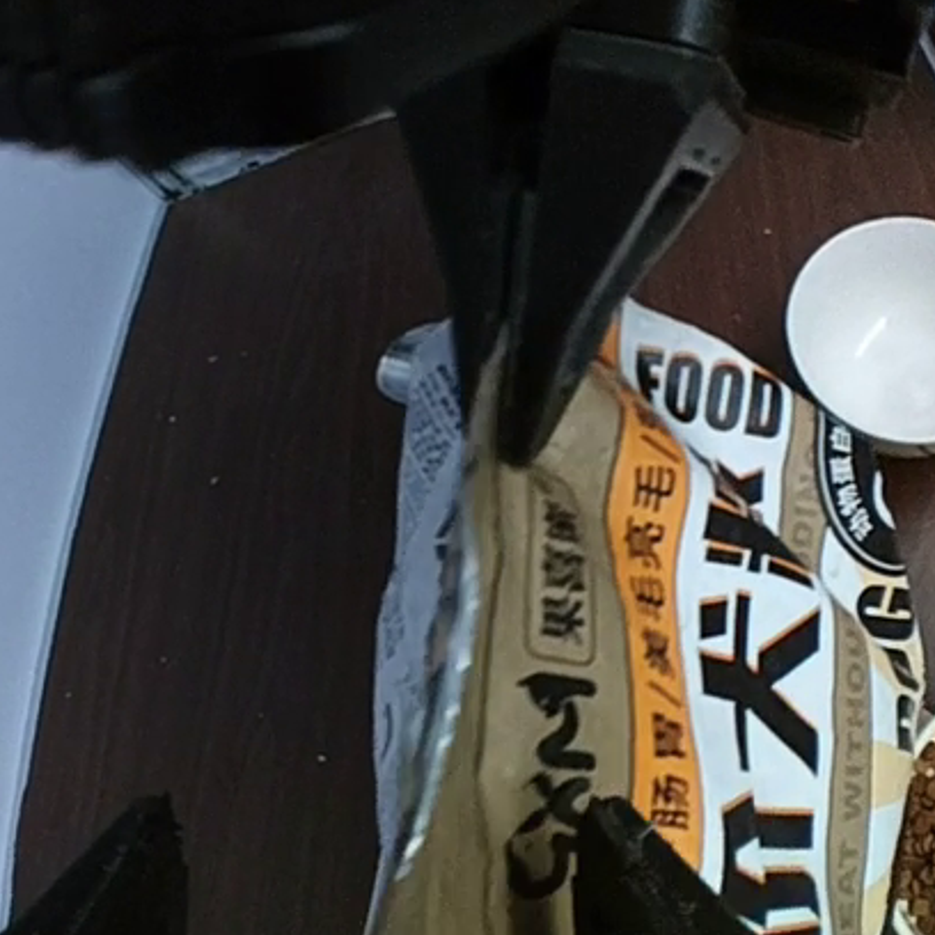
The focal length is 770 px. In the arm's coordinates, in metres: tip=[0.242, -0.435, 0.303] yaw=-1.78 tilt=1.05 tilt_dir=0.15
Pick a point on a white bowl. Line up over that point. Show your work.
White bowl: at (908, 319)
Spot straight below the gripper: (405, 840)
Gap right in the picture ~ 0.153 m
Gap up in the picture ~ 0.214 m
Picture right, in the arm's axes = (cos(yaw), sin(yaw)) = (cos(-1.78), sin(-1.78)) = (-0.208, -0.978)
Picture up, in the arm's axes = (-sin(yaw), cos(yaw)) = (0.978, -0.208)
Move = gap right * picture right + gap up * picture up = 0.153 * (-0.208, -0.978) + 0.214 * (0.978, -0.208) = (0.177, -0.194) m
Target = tip + move = (0.242, -0.435) + (0.177, -0.194) = (0.419, -0.629) m
Distance to move = sqrt(0.177**2 + (-0.194)**2) = 0.263 m
Already lined up (within 0.02 m)? 0.263 >= 0.02, so no
